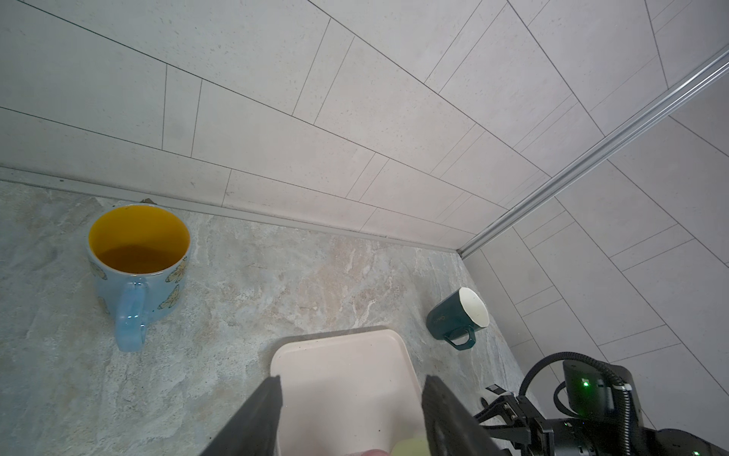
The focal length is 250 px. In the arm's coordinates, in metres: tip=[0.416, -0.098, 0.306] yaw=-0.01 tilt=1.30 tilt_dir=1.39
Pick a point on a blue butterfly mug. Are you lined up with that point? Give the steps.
Blue butterfly mug: at (138, 246)
Going straight down, the gripper lands: below the picture
Gap right in the picture ≈ -0.158 m
Gap up in the picture ≈ 0.185 m
Picture right, in the arm's axes = (cos(yaw), sin(yaw)) = (cos(-0.01), sin(-0.01)) = (1.000, -0.010)
Picture up, in the arm's axes = (-sin(yaw), cos(yaw)) = (0.010, 1.000)
Move = gap right × picture right + gap up × picture up = -0.158 × (1.000, -0.010) + 0.185 × (0.010, 1.000) = (-0.156, 0.187) m
Goal = tip + move = (0.416, -0.098) + (-0.156, 0.187) = (0.260, 0.089) m
Distance to move = √((-0.156)² + 0.187²) = 0.244 m
Lined up (within 0.02 m)? 0.244 ≥ 0.02, so no
